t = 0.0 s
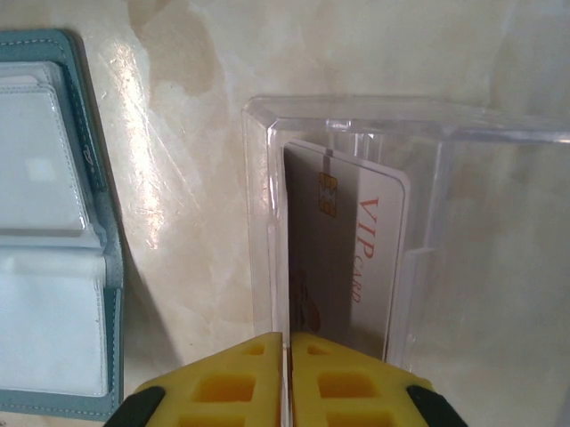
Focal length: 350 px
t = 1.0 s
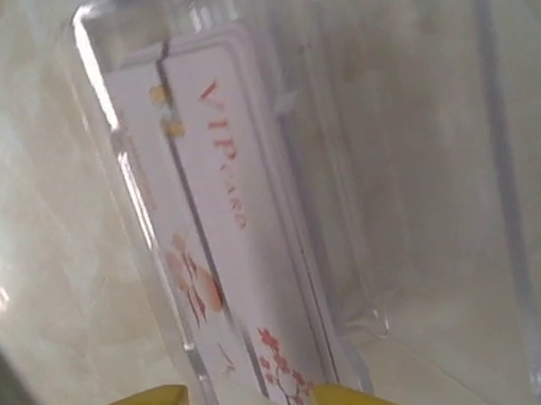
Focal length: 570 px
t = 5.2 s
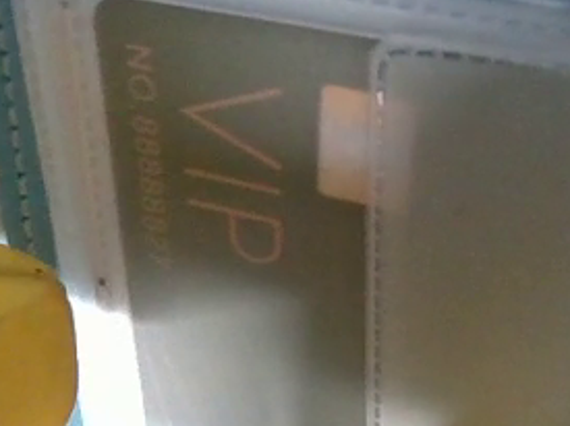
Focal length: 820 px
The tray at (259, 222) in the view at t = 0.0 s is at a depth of 13.6 centimeters.
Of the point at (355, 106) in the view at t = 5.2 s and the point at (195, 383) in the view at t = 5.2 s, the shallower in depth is the point at (355, 106) in the view at t = 5.2 s.
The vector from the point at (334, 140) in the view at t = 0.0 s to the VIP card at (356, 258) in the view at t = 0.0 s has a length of 4.9 centimeters.
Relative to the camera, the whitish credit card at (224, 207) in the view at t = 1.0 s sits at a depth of 11.6 centimeters.
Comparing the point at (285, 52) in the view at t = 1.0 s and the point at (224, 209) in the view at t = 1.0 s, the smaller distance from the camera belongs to the point at (224, 209) in the view at t = 1.0 s.
